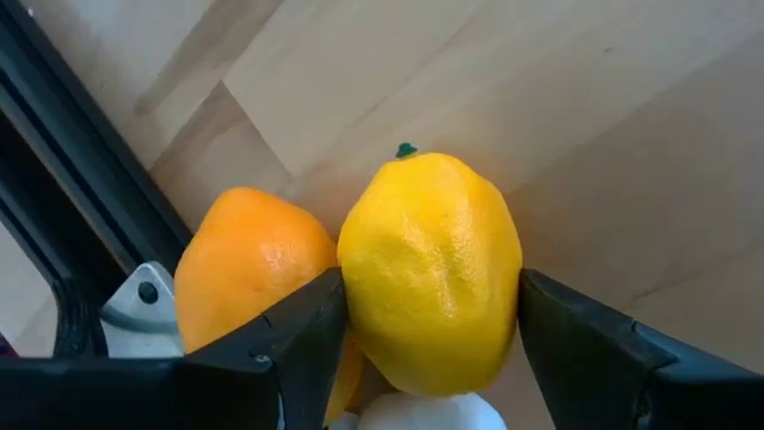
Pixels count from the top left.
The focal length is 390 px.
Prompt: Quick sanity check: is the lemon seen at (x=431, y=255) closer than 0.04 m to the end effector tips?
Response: Yes

